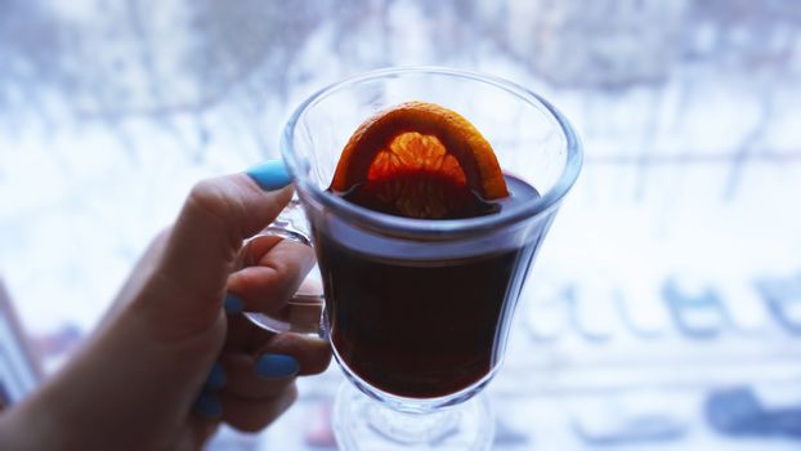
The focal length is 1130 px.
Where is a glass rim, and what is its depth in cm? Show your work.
Position in the image: (435, 223)
Edge pixels: (283, 159), (580, 169)
Span in pixels = sqrt((580 - 283)**2 + (169 - 159)**2) = 297 px
Physical span ~ 7.7 cm
Depth = focal length * physical span / span in pixels = 1130 * 7.7 / 297 = 29.3 cm
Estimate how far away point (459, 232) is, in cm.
28.7
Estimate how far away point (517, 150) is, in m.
0.34
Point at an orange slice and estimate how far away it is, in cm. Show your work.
Position in the image: (419, 164)
Edge pixels: (340, 157), (502, 173)
Span in pixels = sqrt((502 - 340)**2 + (173 - 157)**2) = 163 px
Physical span ~ 4.5 cm
Depth = focal length * physical span / span in pixels = 1130 * 4.5 / 163 = 31.2 cm
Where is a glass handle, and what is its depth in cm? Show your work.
Position in the image: (308, 290)
Edge pixels: (283, 209), (296, 333)
Span in pixels = sqrt((296 - 283)**2 + (333 - 209)**2) = 125 px
Physical span ~ 4.0 cm
Depth = focal length * physical span / span in pixels = 1130 * 4.0 / 125 = 36.2 cm
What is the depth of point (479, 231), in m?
0.29
